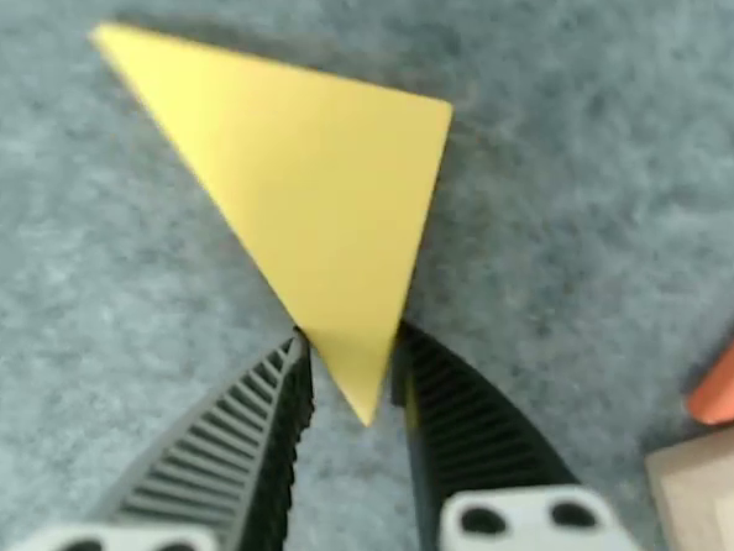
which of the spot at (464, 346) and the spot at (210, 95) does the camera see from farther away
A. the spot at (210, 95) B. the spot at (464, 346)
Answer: B. the spot at (464, 346)
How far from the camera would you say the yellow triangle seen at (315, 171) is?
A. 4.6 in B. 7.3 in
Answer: A. 4.6 in
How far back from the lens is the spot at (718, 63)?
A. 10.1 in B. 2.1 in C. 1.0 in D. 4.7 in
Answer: D. 4.7 in
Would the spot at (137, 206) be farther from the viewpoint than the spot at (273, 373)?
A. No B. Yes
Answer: B. Yes
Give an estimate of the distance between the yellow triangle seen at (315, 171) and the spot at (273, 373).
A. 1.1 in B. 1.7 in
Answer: B. 1.7 in
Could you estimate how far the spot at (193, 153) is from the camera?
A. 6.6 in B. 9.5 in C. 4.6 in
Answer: C. 4.6 in
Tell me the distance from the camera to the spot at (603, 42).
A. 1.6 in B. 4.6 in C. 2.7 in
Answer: B. 4.6 in
